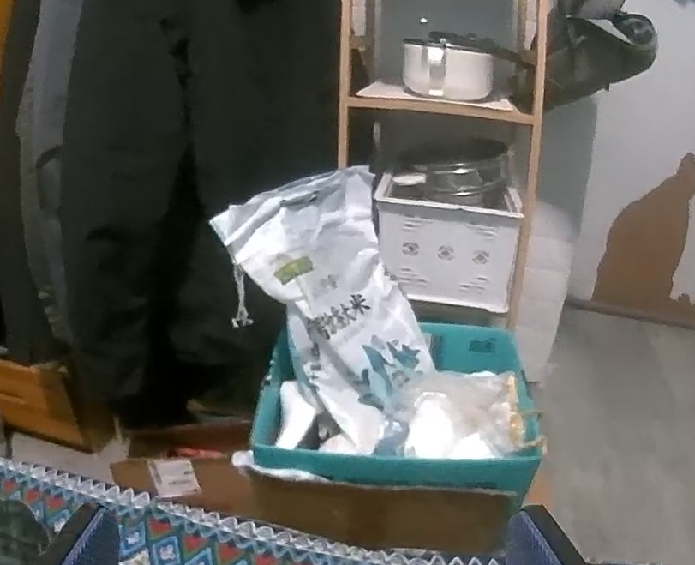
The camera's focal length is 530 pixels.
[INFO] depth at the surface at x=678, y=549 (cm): 80.3
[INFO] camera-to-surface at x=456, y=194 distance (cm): 87.6
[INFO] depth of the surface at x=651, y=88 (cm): 130.9
